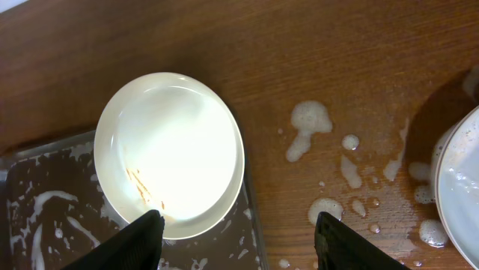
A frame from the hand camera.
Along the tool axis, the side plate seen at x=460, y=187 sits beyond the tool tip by 10.4 centimetres.
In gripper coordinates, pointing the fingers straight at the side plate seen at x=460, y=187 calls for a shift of 19.7 centimetres to the right and 6.0 centimetres down.
